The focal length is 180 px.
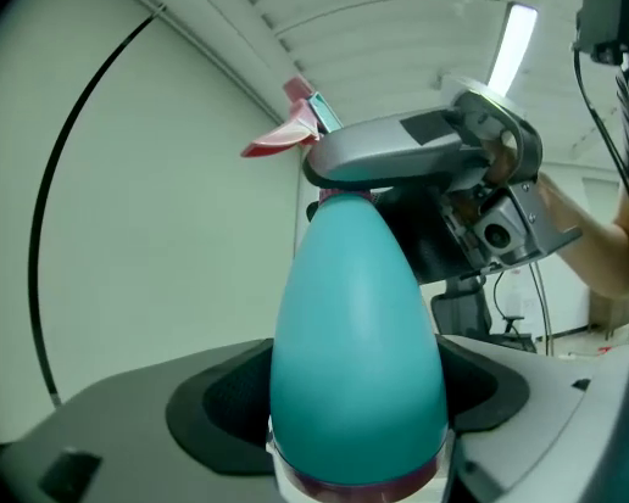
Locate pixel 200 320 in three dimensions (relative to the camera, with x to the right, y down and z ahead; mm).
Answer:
(-662, 392, 975)

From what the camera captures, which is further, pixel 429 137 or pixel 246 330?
pixel 246 330

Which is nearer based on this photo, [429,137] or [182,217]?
[429,137]

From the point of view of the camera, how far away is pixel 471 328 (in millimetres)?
1049

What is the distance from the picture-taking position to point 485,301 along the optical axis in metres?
1.161

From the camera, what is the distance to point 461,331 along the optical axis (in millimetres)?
1040

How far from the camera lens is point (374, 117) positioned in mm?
1827

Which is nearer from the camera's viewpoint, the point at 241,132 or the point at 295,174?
the point at 241,132

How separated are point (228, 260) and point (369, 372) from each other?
4.162 ft

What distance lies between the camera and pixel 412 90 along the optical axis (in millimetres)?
1333

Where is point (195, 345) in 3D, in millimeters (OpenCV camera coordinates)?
(-684, 520, 922)

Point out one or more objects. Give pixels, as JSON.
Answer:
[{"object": "dark red band", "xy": [355, 490]}]

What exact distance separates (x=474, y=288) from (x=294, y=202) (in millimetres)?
1860

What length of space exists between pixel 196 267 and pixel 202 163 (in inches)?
23.75

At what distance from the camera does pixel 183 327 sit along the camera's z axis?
87.8cm

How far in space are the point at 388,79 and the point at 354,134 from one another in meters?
2.111

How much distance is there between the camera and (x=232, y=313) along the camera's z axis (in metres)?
1.184

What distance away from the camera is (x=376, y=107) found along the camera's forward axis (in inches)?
65.84
